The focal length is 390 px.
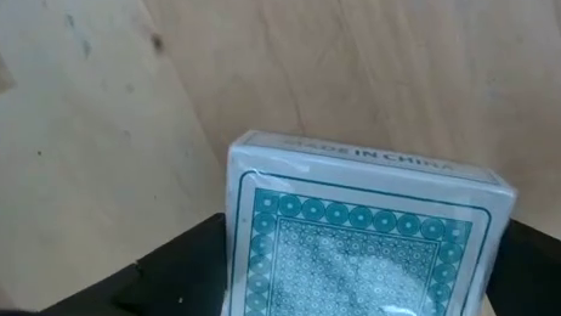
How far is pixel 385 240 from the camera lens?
0.090 metres

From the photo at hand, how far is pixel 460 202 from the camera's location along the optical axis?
8.4cm

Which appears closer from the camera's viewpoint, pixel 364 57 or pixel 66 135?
pixel 364 57

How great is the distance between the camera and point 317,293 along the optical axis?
0.317 feet

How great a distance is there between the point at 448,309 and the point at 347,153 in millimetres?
45

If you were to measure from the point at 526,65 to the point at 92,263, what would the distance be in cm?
13.8

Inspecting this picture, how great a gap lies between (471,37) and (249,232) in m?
0.071

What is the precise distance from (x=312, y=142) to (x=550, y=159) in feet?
0.202

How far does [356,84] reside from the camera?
0.099 m

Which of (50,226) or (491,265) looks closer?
(491,265)

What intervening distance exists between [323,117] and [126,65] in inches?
2.14

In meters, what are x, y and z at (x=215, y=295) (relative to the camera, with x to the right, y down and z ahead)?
(-0.015, 0.031, 0.091)

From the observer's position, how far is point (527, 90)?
0.300 feet

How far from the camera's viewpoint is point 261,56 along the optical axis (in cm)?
10.1

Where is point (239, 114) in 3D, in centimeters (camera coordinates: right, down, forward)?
(-1.1, -1.2, 10.7)

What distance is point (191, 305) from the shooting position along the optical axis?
79 millimetres

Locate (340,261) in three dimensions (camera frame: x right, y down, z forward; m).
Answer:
(0.015, 0.025, 0.093)

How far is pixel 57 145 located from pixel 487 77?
0.393ft

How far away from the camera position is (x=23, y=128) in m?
0.120

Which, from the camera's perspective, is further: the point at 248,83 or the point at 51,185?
the point at 51,185

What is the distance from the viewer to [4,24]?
0.364ft
